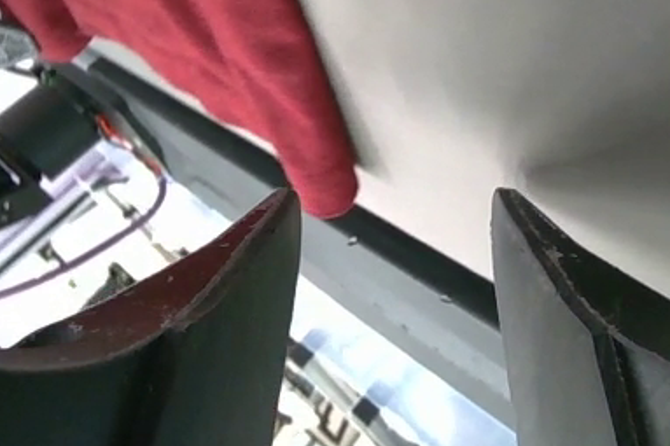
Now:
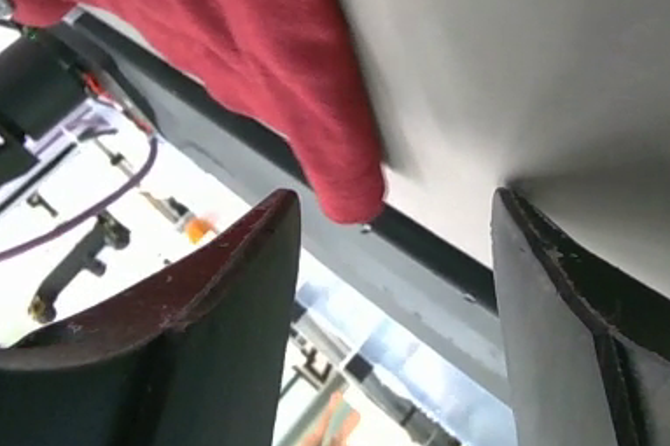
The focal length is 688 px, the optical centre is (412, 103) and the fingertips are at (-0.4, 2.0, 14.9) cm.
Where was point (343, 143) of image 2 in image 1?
[315, 137]
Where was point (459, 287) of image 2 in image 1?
[436, 289]
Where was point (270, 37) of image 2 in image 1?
[245, 41]
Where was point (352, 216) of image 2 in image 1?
[326, 208]
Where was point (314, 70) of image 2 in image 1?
[285, 69]
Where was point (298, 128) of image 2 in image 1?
[275, 127]
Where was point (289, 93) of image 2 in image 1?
[266, 93]
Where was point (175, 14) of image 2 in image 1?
[173, 37]
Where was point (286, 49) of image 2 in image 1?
[259, 51]
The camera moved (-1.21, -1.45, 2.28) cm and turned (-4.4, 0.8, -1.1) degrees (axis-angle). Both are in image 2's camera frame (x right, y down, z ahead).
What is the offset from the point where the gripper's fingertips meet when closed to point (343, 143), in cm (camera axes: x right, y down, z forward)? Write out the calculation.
Same point in image 1: (315, 137)
Lens distortion: small
Corrected for the turn = (315, 137) rotated by (4.4, -0.8, 1.1) degrees = (305, 82)
Disparity in y = 82 - 143 = -61 px
Pixels from centre = 82 - 103 = -21 px
Depth = (focal length × move down - pixels from centre × move ahead) / disparity = (688 × (-1.45) - (-21) × 2.28) / (-61) = (-997.6 - (-47.88)) / (-61) = -949.72 / (-61) = 15.6 cm
Right of the camera = (x - centre x) × depth / focal length = (343 - 412) × 15.6 / 688 = -1.6 cm
Down from the camera = (y - centre y) × depth / focal length = (143 - 103) × 15.6 / 688 = 0.9 cm
From the fingertips = (right, down, depth) - fingertips = (-1.6, 0.9, 15.6) - (-0.4, 2.0, 14.9) = (-1.2, -1.1, 0.7) cm
If I closed now, would that point be between the fingertips? maybe
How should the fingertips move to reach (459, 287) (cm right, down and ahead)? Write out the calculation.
Same point in image 1: (436, 289)
Lens distortion: small
Corrected for the turn = (436, 289) rotated by (4.4, -0.8, 1.1) degrees = (423, 234)
Disparity in y = 234 - 287 = -53 px
Pixels from centre = 234 - 103 = 131 px
Depth = (focal length × move down - pixels from centre × move ahead) / disparity = (688 × (-1.45) - 131 × 2.28) / (-53) = (-997.6 - 298.68) / (-53) = -1296.28 / (-53) = 24.5 cm
Right of the camera = (x - centre x) × depth / focal length = (459 - 412) × 24.5 / 688 = 1.7 cm
Down from the camera = (y - centre y) × depth / focal length = (287 - 103) × 24.5 / 688 = 6.6 cm
From the fingertips = (right, down, depth) - fingertips = (1.7, 6.6, 24.5) - (-0.4, 2.0, 14.9) = (2.1, 4.6, 9.6) cm
If I closed now, would that point be between the fingertips? no
